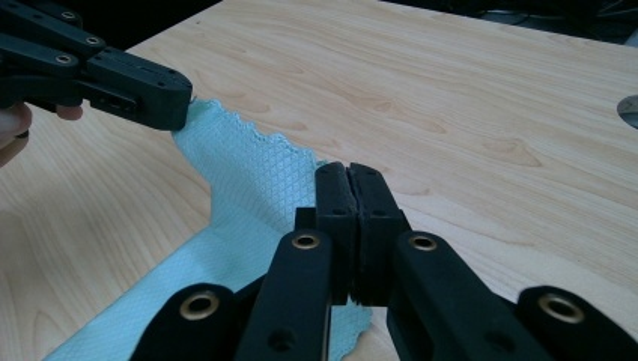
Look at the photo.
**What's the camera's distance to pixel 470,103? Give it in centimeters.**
26.9 cm

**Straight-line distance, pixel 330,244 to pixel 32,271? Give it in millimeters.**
264 mm

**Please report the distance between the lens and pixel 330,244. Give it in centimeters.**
7.1 cm

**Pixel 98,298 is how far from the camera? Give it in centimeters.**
20.6 cm

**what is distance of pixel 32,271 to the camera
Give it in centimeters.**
23.0 cm

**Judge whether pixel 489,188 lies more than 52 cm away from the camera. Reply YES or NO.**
NO

